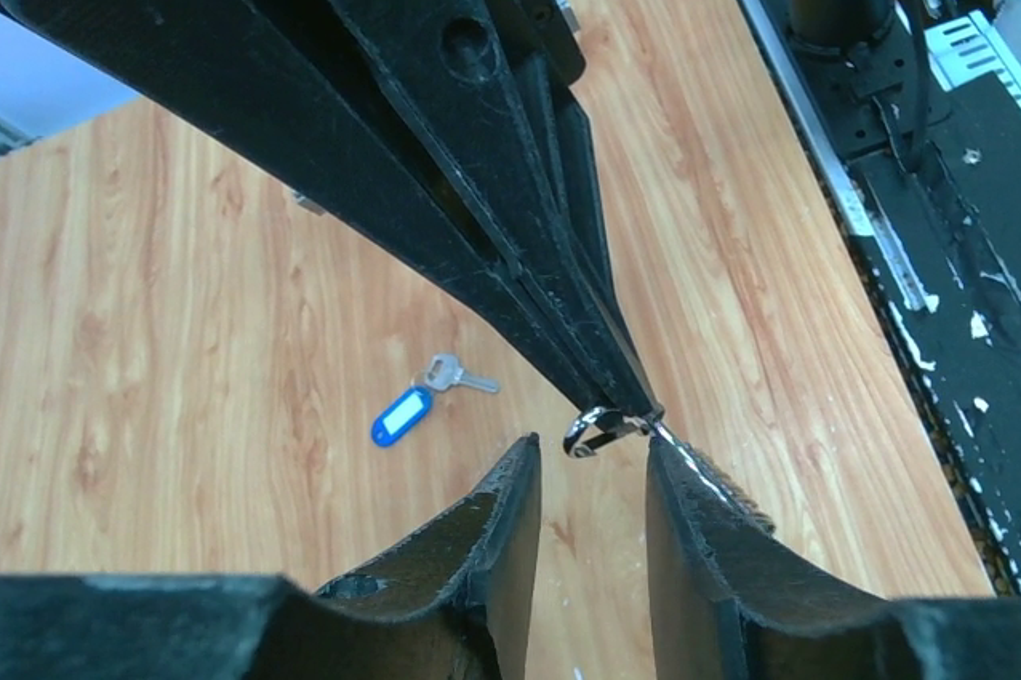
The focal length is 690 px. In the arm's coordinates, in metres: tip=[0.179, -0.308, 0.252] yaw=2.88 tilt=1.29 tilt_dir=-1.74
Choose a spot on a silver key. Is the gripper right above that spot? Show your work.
Silver key: pixel (444, 375)
Going straight down, the gripper lands at: (737, 568)
Offset right in the image ≈ -0.177 m
Offset up in the image ≈ 0.125 m
Image right, in the arm's axes = (cos(yaw), sin(yaw)) = (cos(2.88), sin(2.88)) = (-0.966, 0.259)
Image up, in the arm's axes = (-sin(yaw), cos(yaw)) = (-0.259, -0.966)
Move = offset right * image right + offset up * image up = -0.177 * (-0.966, 0.259) + 0.125 * (-0.259, -0.966) = (0.139, -0.167) m
Target = tip + move = (0.179, -0.308) + (0.139, -0.167) = (0.318, -0.475) m
Length of the move = sqrt(0.139^2 + (-0.167)^2) = 0.217 m
Lined up (within 0.02 m)? 0.217 >= 0.02, so no
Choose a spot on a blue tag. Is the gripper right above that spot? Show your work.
Blue tag: pixel (396, 421)
Going straight down, the gripper lands at: (737, 568)
Offset right in the image ≈ -0.208 m
Offset up in the image ≈ 0.096 m
Image right, in the arm's axes = (cos(yaw), sin(yaw)) = (cos(2.88), sin(2.88)) = (-0.966, 0.259)
Image up, in the arm's axes = (-sin(yaw), cos(yaw)) = (-0.259, -0.966)
Move = offset right * image right + offset up * image up = -0.208 * (-0.966, 0.259) + 0.096 * (-0.259, -0.966) = (0.176, -0.147) m
Target = tip + move = (0.179, -0.308) + (0.176, -0.147) = (0.355, -0.455) m
Length of the move = sqrt(0.176^2 + (-0.147)^2) = 0.229 m
Lined up (within 0.02 m)? 0.229 >= 0.02, so no
